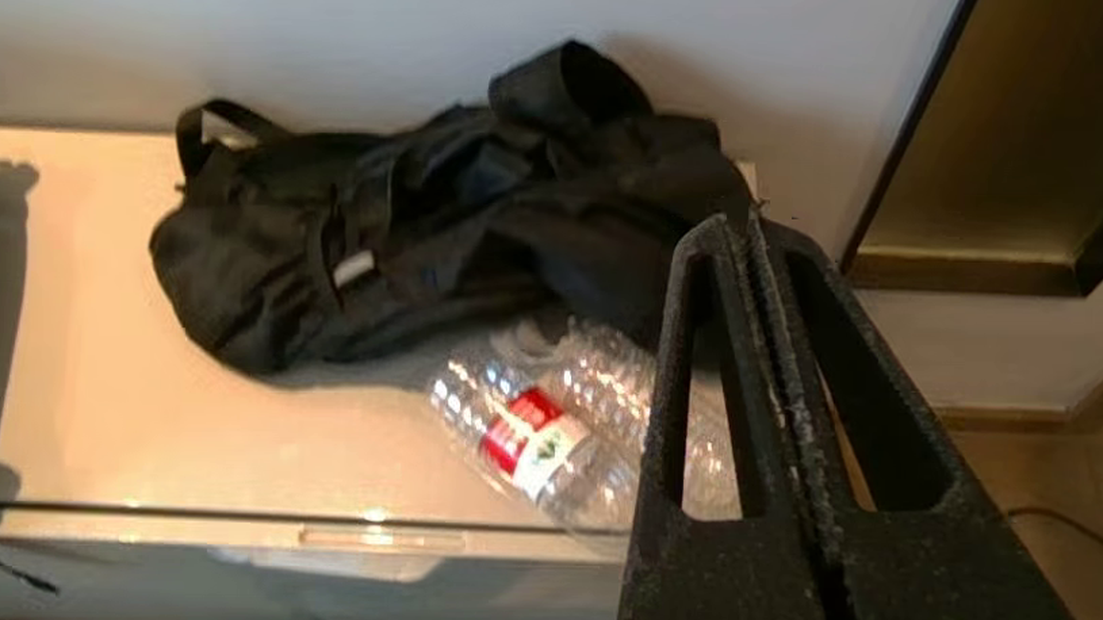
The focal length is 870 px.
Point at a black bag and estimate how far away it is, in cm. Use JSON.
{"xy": [344, 241], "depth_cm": 64.5}
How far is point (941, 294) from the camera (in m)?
1.080
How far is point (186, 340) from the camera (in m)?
0.704
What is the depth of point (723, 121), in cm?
77.0
